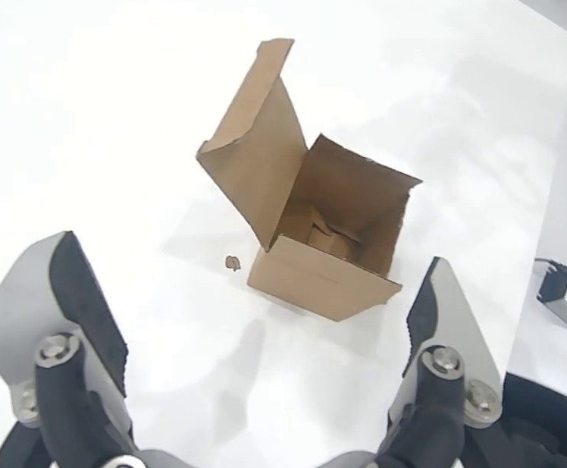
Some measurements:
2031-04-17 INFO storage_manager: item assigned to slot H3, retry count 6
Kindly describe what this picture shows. An open brown cardboard box rests on a white surface between the two fingers of a gripper, with a small brown scrap lying beside it.
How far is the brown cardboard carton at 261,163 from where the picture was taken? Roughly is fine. Around 196 millimetres.
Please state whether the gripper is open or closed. The gripper is open.
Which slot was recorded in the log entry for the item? The log entry records that the item was assigned to slot H3.
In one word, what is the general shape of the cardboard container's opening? Square
